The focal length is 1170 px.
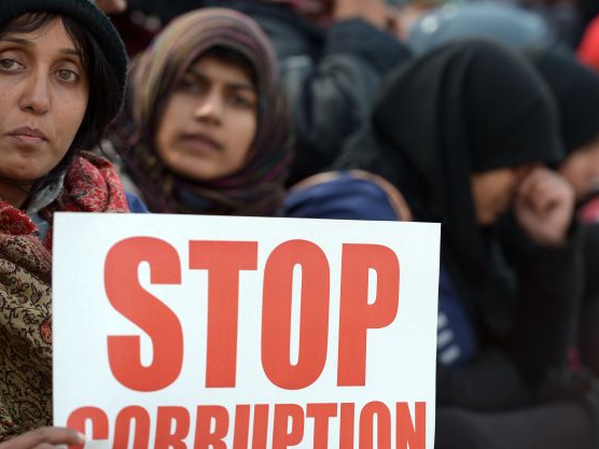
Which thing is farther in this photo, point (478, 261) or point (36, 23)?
point (478, 261)

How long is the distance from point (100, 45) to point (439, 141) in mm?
1538

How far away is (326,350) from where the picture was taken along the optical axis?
1.78 metres

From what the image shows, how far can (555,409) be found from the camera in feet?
10.7

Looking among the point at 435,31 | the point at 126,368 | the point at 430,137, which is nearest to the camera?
the point at 126,368

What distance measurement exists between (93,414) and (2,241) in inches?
12.5

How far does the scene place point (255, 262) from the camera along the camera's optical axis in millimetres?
1745

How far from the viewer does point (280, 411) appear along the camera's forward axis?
1751 mm

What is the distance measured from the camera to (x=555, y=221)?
3508 mm

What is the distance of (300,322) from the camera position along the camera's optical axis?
1.77m

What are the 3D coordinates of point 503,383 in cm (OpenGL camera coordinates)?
(56, -44, -323)

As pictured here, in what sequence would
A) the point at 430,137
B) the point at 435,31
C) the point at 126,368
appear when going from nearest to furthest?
the point at 126,368 < the point at 430,137 < the point at 435,31

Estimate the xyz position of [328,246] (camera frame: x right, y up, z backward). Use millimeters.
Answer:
(44, -33, -1787)

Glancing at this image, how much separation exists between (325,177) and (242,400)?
5.03 ft

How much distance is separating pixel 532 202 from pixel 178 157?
3.60ft

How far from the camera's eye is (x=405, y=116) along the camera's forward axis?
10.9 ft

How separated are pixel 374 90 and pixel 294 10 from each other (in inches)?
22.0

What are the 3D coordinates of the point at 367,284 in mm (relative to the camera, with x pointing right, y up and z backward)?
(106, -94, -1817)

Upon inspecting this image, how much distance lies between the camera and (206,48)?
3.13m

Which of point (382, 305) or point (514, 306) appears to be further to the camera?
point (514, 306)

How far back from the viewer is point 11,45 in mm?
1803

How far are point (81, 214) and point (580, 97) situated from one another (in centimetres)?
277

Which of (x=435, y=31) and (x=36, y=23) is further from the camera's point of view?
(x=435, y=31)
